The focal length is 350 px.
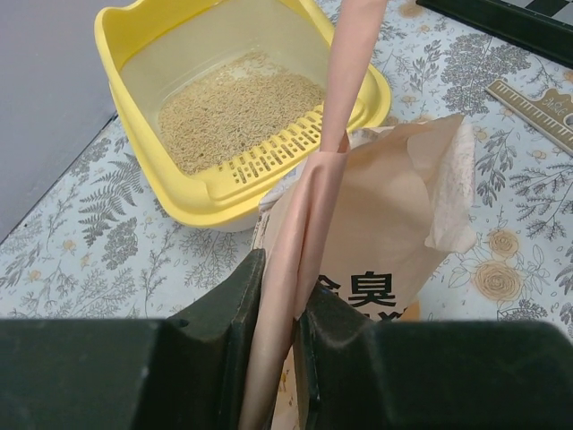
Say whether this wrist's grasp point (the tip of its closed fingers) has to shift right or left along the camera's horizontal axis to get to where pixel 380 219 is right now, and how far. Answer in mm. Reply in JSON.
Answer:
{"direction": "right", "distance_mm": 46}

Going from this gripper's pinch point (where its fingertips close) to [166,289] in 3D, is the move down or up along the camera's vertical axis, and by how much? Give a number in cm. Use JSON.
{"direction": "down", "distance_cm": 6.6}

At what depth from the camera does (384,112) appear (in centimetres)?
35.9

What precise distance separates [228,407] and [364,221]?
0.106 m

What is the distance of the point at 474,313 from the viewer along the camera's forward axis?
0.327 m

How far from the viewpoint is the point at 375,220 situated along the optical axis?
0.513 feet

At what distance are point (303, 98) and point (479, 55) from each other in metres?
0.246

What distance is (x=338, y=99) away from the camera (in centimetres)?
8.9

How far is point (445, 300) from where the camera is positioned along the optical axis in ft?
1.110

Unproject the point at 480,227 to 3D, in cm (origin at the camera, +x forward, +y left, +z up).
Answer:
(36.4, -21.0, -0.9)

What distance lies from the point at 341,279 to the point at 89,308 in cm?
38.2

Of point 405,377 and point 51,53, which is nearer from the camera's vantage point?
point 405,377

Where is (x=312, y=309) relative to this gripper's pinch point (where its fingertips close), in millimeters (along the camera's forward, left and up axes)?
(-62, -9, -5)

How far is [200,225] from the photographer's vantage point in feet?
1.132

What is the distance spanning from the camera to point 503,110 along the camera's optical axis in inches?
16.73

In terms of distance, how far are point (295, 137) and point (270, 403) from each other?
30.3 cm

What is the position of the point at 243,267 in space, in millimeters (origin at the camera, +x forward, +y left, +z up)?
(122, 13, -17)

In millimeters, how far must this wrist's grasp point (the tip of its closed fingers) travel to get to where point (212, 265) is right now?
279

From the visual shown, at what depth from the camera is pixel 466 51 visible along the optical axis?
18.99 inches

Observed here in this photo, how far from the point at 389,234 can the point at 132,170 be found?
45.7 centimetres

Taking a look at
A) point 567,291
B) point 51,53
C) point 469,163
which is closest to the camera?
point 469,163

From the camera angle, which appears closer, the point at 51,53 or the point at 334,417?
the point at 334,417

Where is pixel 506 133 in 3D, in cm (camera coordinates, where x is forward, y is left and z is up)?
(40.8, -26.7, 9.9)

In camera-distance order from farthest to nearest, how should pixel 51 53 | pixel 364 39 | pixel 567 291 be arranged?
pixel 51 53 > pixel 567 291 > pixel 364 39

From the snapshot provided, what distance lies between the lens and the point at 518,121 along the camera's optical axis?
41.2 centimetres

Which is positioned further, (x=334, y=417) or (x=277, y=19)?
(x=277, y=19)

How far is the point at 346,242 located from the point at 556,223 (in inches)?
12.45
